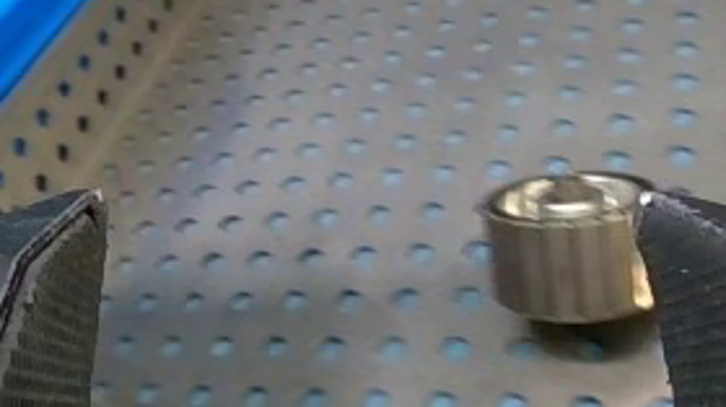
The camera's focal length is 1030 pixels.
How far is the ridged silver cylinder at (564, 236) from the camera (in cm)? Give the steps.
Physical size ≈ 3.0 cm
Edge pixels: (559, 177), (572, 322)
Size in the image = √((572 - 559)² + (322 - 177)²) = 146 px
Distance from the camera = focal length · physical size / size in the image = 1030 · 3.0 / 146 = 21.2 cm
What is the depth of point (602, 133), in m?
0.256
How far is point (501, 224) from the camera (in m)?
0.209
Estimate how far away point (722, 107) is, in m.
0.247
